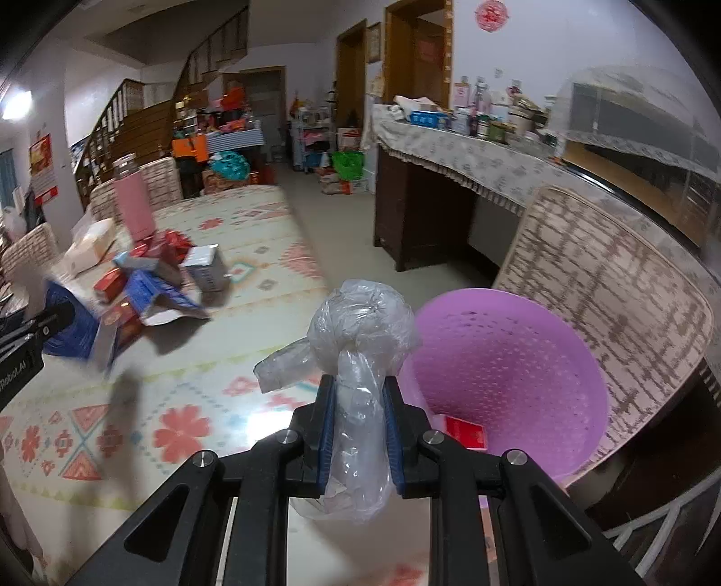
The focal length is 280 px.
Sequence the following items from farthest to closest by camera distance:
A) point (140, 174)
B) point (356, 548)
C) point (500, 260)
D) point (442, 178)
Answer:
1. point (500, 260)
2. point (442, 178)
3. point (140, 174)
4. point (356, 548)

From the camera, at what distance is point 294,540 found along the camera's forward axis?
0.121 meters

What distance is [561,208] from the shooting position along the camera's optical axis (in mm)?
351

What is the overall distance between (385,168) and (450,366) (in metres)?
1.433

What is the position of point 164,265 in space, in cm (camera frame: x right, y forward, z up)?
(-23.2, 27.4, 5.5)

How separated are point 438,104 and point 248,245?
6.685 ft

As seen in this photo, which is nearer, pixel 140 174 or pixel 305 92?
pixel 140 174

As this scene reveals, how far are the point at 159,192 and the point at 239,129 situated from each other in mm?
2167

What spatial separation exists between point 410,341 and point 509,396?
0.953 ft

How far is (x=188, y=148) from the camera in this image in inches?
76.89

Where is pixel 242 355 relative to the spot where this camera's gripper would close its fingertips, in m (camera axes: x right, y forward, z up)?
(-0.103, 0.102, -0.003)

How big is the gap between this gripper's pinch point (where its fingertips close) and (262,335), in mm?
151

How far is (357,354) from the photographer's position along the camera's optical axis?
0.374 feet

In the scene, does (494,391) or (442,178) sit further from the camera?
(442,178)

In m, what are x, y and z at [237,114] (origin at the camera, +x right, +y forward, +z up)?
(-1.345, 2.348, 2.235)

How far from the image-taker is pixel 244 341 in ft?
0.799

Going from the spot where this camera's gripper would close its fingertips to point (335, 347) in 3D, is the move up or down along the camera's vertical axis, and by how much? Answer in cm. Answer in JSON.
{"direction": "up", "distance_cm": 2.1}

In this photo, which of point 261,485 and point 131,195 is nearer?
point 261,485

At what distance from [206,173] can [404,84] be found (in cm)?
206.4

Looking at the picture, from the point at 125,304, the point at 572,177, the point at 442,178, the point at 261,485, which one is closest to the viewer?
the point at 261,485

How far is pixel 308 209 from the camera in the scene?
249.0cm

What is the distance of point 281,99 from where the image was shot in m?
3.573

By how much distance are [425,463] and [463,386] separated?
31.8 cm

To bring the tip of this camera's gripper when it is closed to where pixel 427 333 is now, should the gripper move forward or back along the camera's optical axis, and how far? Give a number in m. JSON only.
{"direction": "forward", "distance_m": 0.136}

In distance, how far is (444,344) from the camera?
0.987 ft

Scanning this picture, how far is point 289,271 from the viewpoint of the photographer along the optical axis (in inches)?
13.02

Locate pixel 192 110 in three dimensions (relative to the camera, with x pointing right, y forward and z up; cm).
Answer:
(-178.8, 201.6, 219.3)
